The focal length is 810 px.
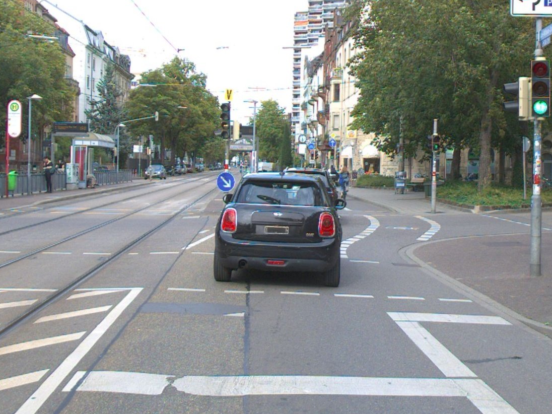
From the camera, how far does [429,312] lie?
9079 mm

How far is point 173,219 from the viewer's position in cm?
2282

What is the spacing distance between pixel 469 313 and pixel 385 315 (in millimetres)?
1003

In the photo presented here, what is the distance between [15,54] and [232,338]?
185 feet

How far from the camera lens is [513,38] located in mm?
32784

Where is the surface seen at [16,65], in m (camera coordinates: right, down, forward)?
(-18.72, -9.73, 59.34)

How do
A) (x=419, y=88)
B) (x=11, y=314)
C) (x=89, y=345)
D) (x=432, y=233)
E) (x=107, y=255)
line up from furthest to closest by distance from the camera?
(x=419, y=88)
(x=432, y=233)
(x=107, y=255)
(x=11, y=314)
(x=89, y=345)

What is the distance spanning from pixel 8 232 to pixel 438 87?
1956cm

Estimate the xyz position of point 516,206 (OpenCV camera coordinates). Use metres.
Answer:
(9.41, -0.01, 31.33)

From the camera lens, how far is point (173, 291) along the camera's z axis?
9.87 meters

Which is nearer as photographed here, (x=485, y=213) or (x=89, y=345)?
(x=89, y=345)

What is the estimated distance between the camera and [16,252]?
14260 mm

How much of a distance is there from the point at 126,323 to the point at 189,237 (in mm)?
9051

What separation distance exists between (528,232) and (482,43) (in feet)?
38.3

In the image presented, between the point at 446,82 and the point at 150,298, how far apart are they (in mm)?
25349

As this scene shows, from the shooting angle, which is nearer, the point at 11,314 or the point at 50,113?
the point at 11,314

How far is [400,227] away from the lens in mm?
21661

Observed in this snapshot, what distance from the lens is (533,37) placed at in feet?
103

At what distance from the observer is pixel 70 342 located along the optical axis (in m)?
7.03

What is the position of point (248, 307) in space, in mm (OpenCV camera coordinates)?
(-300, 1060, 9117)

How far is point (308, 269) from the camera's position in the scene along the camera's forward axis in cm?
1019

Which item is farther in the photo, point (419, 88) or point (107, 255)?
point (419, 88)

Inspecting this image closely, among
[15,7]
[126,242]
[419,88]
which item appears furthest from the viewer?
[15,7]
